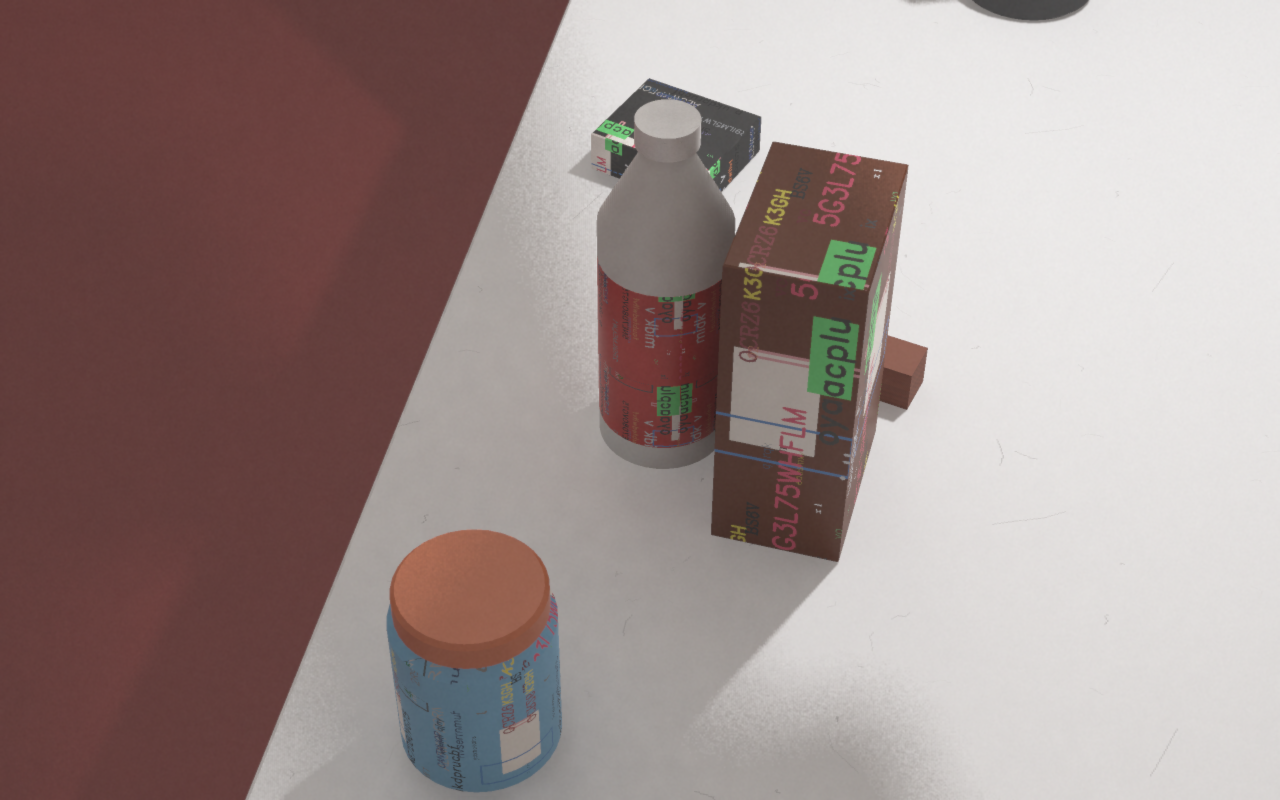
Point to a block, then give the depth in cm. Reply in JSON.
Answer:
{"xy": [902, 372], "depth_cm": 98.9}

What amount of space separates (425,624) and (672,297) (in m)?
0.210

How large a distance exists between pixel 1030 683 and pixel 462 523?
281 millimetres

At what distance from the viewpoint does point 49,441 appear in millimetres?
2003

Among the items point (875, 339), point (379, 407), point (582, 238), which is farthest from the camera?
point (379, 407)

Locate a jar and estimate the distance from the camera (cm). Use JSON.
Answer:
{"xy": [475, 660], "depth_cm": 76.8}

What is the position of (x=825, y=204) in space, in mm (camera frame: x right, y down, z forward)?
(82, -86, 852)

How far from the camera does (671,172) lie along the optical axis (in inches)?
34.19

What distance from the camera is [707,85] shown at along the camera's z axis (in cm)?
121.5

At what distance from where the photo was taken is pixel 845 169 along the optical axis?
870mm

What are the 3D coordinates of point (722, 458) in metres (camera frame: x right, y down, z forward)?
(0.038, 0.027, 0.901)

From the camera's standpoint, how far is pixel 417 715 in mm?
801

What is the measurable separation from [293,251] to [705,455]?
4.390ft

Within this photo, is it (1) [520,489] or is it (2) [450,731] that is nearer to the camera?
(2) [450,731]

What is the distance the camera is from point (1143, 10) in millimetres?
1279

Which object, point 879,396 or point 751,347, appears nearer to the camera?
point 751,347

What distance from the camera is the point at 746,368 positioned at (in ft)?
2.815

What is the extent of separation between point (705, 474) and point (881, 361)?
0.106 metres

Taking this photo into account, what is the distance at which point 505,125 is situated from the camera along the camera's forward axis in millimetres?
2407
